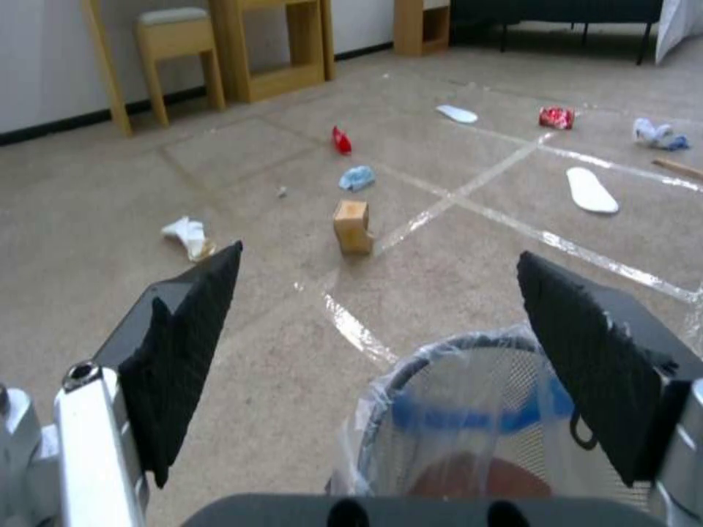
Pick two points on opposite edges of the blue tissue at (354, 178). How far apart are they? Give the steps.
Physical size: about 12.2 cm
Edge pixels: (339, 187), (372, 170)
Size in pixels = sqrt((372 - 339)^2 + (187 - 170)^2) = 37 px
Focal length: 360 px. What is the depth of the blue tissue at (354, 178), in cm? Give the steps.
Distance = focal length * physical size / size in pixels = 360 * 12.2 / 37 = 118.7 cm
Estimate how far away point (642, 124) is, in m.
1.337
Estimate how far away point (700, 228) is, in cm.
92.4
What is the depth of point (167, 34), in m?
1.798
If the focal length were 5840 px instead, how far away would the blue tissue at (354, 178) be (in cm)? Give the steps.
Distance = focal length * physical size / size in pixels = 5840 * 12.2 / 37 = 1925.6 cm
